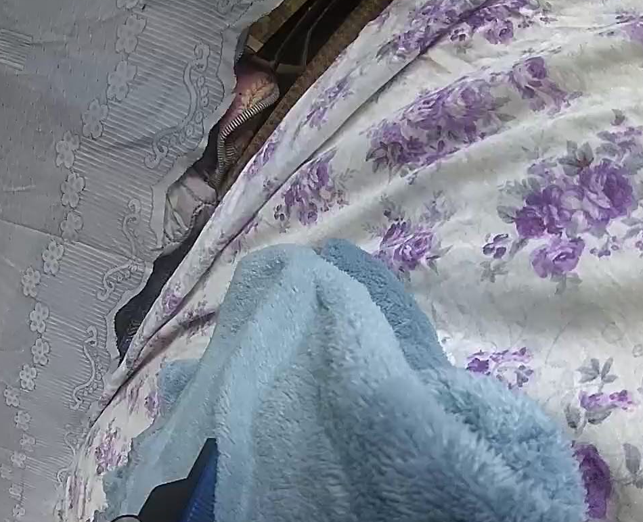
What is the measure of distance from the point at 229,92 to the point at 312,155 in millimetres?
289

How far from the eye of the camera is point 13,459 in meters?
0.605

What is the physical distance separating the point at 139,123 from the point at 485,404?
0.531m

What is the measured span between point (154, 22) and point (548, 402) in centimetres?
54.6

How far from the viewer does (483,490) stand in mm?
61

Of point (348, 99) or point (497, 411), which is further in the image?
point (348, 99)

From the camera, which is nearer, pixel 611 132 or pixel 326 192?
pixel 611 132

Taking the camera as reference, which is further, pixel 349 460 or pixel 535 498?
pixel 349 460

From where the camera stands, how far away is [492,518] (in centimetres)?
5.7

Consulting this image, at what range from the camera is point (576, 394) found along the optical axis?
82 millimetres

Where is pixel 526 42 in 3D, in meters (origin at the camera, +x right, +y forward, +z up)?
(0.096, 0.166, 0.111)

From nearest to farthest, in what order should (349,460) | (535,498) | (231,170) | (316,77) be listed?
(535,498) < (349,460) < (316,77) < (231,170)

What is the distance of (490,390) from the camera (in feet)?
0.263

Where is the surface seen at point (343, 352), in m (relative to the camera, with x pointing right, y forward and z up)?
(0.005, 0.101, -0.023)

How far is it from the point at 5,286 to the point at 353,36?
0.626 meters

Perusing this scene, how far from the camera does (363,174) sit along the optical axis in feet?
0.719

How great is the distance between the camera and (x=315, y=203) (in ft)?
0.813

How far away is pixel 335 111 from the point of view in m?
0.252

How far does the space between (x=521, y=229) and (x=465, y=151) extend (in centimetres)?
5.4

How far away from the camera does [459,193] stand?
0.158m

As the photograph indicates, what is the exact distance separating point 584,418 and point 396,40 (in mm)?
227

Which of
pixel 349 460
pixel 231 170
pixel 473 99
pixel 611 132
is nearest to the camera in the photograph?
pixel 349 460

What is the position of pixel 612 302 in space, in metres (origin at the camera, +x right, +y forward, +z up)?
(0.072, 0.085, -0.007)
